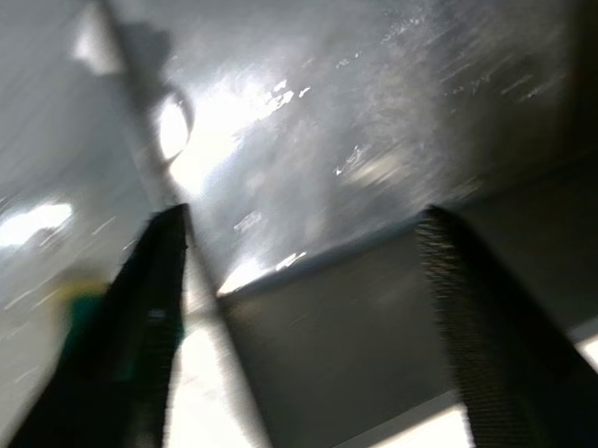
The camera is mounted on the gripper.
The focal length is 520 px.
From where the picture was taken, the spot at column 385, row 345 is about 36.4 cm away.
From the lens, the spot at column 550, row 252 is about 41.9 cm away.
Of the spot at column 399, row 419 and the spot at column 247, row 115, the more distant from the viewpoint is the spot at column 247, row 115.
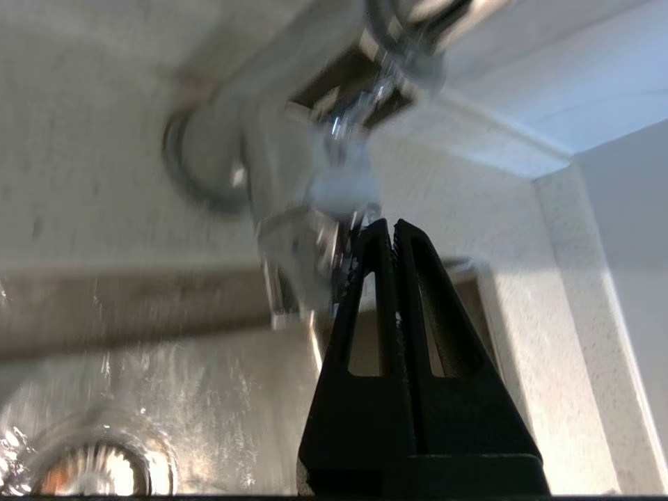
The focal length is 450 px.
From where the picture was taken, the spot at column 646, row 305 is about 44.6 cm away.
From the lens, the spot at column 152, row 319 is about 33.3 cm away.
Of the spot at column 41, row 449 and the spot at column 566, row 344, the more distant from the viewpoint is the spot at column 566, row 344.
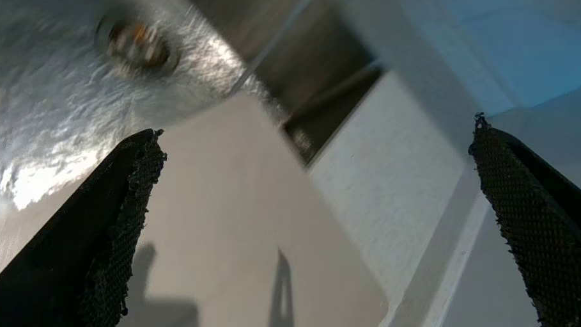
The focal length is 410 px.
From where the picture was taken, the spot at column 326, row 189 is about 39.3 cm away.
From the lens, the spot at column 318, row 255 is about 37.2 cm away.
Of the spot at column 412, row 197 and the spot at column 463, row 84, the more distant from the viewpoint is the spot at column 463, row 84.
